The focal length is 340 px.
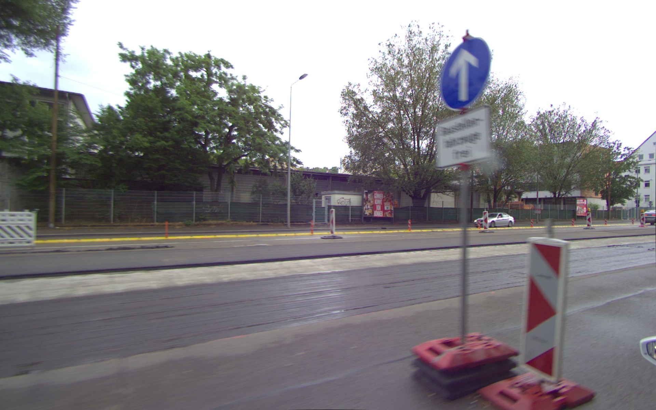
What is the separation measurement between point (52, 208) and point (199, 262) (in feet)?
59.6

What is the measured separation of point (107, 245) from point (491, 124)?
37.2 ft

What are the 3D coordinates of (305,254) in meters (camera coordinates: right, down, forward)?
(-0.69, 1.26, 9.53)

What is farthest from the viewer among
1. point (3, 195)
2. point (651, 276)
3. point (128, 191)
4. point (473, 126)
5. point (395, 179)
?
point (395, 179)

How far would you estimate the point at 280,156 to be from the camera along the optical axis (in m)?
24.5

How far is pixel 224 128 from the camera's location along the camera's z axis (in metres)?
29.4

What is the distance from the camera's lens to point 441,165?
3.12 metres

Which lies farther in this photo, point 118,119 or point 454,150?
point 118,119

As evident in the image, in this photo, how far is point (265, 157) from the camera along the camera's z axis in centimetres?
2728

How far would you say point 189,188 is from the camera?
2503 centimetres

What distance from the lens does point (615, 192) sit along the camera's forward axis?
198ft

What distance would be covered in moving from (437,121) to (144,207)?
89.9 feet

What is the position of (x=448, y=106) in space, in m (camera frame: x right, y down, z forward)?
(1.07, -0.88, 3.06)

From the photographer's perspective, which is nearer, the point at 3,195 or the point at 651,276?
the point at 651,276

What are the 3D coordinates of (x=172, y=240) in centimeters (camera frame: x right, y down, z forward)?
(-569, 116, 1213)

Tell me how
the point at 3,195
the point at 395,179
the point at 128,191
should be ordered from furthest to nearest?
the point at 395,179 > the point at 128,191 > the point at 3,195

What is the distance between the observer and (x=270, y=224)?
2598 centimetres

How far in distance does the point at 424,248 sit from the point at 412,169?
90.3 ft

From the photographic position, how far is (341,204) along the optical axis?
31271 millimetres

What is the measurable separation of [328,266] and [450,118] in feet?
18.8

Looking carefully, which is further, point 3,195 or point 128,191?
point 128,191

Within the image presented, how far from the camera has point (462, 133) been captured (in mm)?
2914

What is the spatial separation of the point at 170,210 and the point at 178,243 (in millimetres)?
14205
